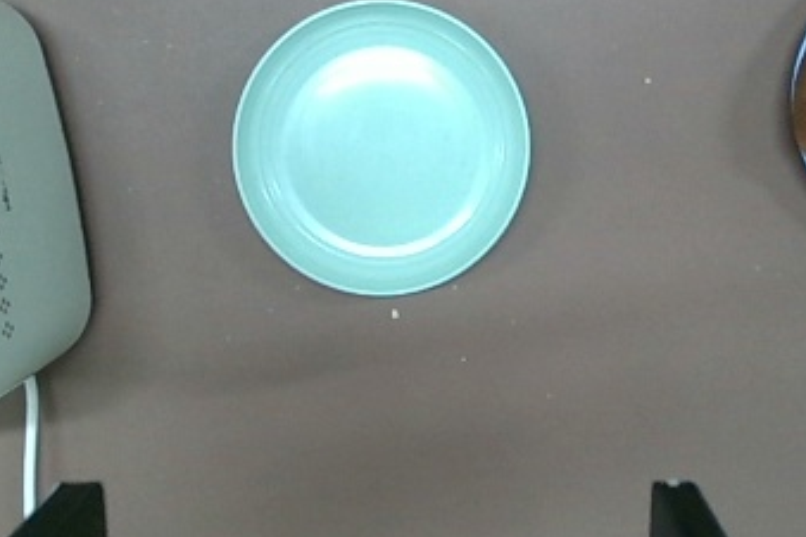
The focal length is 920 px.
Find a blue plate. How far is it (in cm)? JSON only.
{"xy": [381, 119], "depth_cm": 63.1}
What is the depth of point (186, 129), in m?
0.634
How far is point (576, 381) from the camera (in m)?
0.652
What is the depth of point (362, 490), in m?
0.650
